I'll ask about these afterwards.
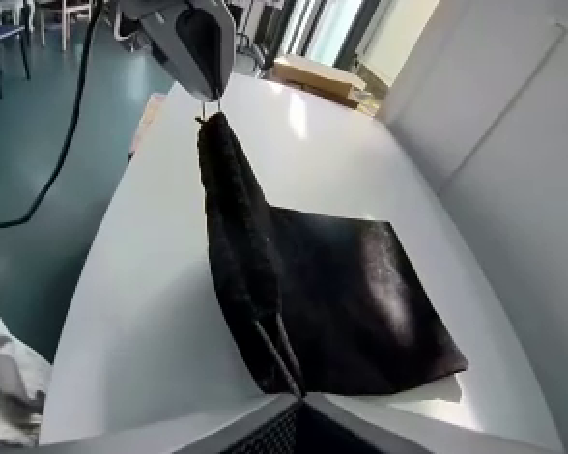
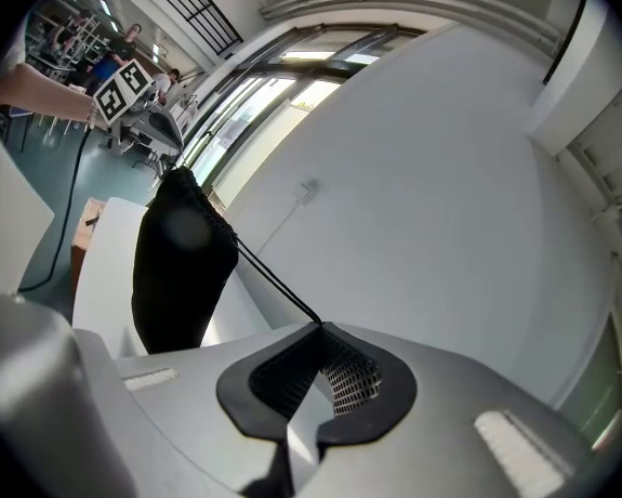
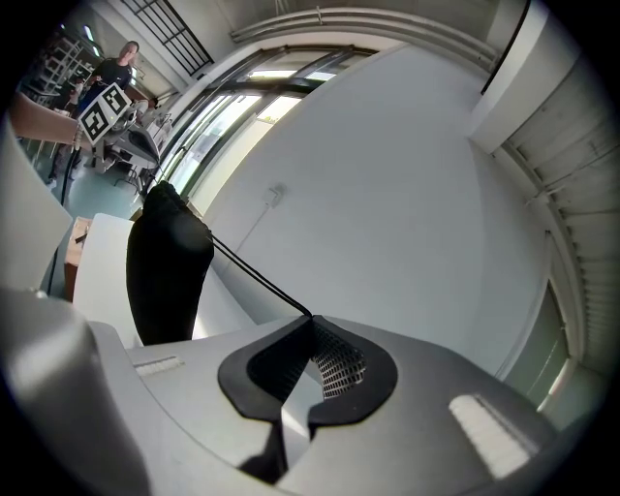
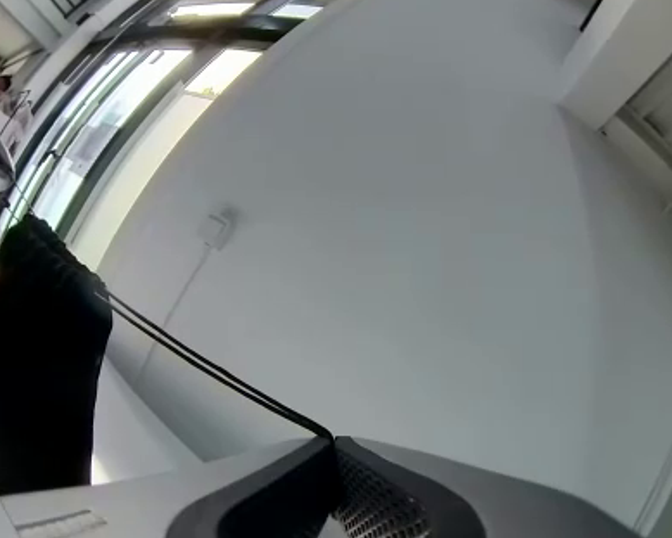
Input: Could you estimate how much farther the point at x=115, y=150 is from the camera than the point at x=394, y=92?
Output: 0.486 m
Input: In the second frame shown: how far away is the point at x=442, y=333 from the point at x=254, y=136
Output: 2.215 m
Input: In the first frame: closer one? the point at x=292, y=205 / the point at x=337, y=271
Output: the point at x=337, y=271
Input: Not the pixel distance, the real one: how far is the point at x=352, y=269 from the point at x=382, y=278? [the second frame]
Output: 0.128 m
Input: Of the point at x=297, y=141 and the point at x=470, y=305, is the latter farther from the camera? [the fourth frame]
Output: no
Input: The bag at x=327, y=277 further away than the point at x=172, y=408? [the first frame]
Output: yes
